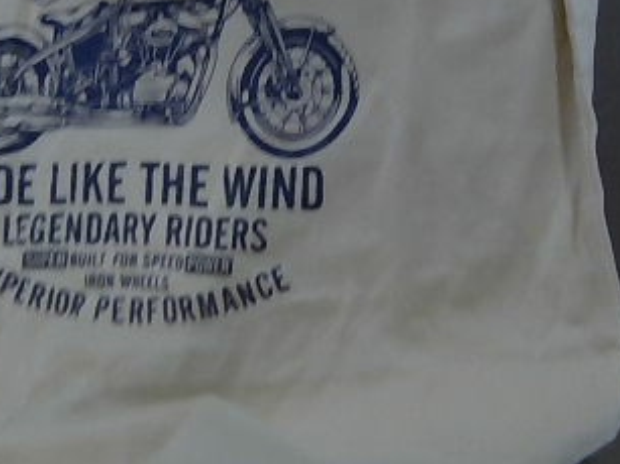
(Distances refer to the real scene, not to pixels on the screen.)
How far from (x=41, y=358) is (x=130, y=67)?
0.400 ft

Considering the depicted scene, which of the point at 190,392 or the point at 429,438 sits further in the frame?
the point at 190,392

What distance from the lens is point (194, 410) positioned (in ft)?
1.206

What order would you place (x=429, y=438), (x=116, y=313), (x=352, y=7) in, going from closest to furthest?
(x=429, y=438), (x=352, y=7), (x=116, y=313)

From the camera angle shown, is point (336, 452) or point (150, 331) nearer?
point (336, 452)

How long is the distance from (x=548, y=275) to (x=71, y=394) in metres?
0.191

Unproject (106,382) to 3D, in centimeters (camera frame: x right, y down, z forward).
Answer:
(-7.9, 5.8, 37.6)

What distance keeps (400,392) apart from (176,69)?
15.4 centimetres

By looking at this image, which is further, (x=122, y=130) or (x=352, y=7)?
(x=122, y=130)

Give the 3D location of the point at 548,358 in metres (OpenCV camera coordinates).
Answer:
(0.084, 0.044, 0.330)

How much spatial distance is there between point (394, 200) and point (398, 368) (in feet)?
0.205

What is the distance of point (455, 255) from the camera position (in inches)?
13.74

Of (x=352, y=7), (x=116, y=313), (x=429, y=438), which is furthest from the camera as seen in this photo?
(x=116, y=313)

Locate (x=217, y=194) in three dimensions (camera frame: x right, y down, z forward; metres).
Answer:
(-0.036, -0.015, 0.369)

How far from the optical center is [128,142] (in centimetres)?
37.9

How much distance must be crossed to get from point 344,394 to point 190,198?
97mm

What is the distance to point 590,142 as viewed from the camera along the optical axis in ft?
1.077

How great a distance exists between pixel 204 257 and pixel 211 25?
9.2cm

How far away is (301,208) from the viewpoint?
363mm

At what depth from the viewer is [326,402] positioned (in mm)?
354

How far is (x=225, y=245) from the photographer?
14.51 inches

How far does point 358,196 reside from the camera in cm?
35.8

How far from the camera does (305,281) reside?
1.187 feet
